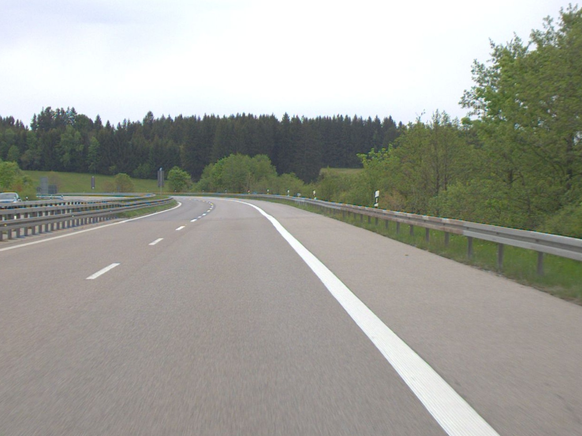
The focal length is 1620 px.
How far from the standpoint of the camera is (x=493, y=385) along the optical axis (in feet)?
41.4

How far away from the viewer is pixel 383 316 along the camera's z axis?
19.4m

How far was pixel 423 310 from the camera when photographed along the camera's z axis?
19946 millimetres

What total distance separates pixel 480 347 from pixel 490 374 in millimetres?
2222

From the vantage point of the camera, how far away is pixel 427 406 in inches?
450

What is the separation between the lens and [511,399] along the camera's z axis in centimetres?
1183

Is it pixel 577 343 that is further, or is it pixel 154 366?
pixel 577 343

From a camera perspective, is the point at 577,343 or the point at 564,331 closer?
the point at 577,343

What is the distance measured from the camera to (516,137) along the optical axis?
57926 millimetres

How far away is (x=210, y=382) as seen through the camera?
1275cm

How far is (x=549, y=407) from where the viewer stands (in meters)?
11.4

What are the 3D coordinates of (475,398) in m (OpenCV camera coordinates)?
(1.35, 1.32, 11.92)

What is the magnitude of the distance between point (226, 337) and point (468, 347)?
8.25 feet

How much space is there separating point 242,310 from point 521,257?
13.0 metres

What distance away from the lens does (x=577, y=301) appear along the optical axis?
22.4 meters

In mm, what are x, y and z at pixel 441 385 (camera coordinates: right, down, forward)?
(1170, 1302, 12658)

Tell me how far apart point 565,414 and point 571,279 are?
1516 centimetres

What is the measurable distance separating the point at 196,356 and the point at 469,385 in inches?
121

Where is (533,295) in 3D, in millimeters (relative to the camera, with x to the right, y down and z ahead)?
(3451, 1107, 23148)

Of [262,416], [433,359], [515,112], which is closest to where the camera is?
[262,416]

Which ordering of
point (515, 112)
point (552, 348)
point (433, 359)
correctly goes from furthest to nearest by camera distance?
point (515, 112) → point (552, 348) → point (433, 359)

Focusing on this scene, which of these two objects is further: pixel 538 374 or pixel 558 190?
pixel 558 190

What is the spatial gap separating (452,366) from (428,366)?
0.67 feet
